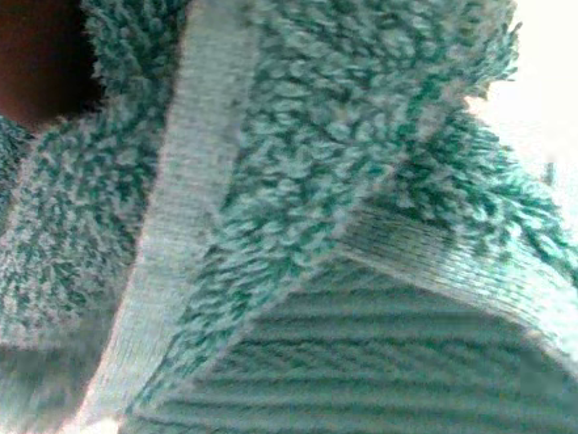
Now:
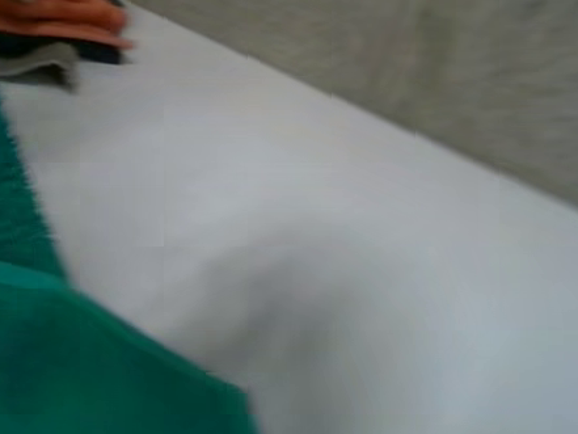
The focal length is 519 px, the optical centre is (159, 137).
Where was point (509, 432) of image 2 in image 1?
out of view
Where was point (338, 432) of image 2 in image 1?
out of view
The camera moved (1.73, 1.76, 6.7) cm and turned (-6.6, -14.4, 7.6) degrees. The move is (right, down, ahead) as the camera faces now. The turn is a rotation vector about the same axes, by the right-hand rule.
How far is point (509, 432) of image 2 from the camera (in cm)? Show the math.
Same point in image 1: out of view, so can't triangulate
Estimated depth: about 22.9 cm
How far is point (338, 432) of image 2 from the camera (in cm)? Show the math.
Same point in image 1: out of view, so can't triangulate
Estimated depth: about 21.1 cm
